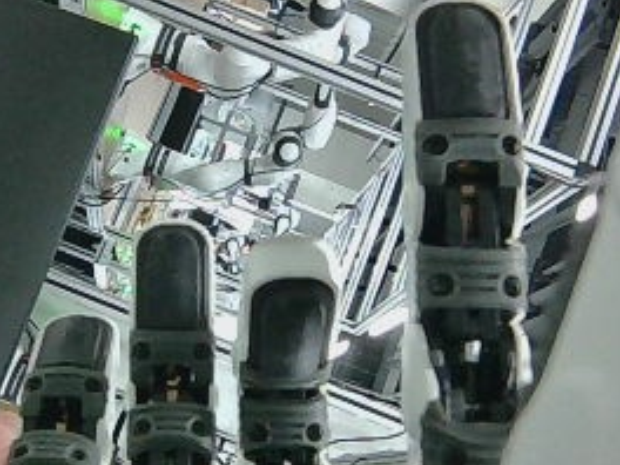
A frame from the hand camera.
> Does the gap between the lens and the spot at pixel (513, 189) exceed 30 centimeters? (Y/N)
N
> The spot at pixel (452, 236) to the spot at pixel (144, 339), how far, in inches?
Around 3.1 inches
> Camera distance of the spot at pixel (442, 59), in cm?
Around 19.5 centimeters
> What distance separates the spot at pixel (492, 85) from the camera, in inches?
Around 7.0 inches
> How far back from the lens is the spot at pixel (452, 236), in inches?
Around 7.1 inches
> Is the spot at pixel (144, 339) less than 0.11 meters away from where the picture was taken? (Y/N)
N
